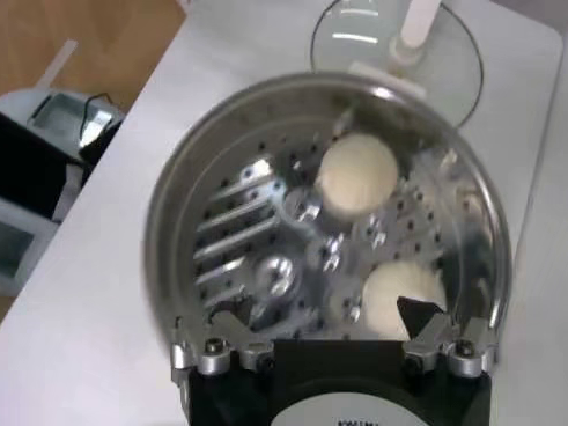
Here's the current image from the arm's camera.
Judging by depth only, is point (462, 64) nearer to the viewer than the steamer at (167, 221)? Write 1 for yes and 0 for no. 0
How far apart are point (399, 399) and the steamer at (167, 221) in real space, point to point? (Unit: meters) Estimated: 0.247 meters.
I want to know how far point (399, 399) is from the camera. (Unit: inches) It's 4.9 inches away.
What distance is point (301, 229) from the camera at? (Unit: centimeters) Roughly 37.0 centimeters.
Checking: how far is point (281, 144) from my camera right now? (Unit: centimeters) About 39.1 centimeters.
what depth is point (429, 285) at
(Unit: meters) Depth: 0.324 meters.
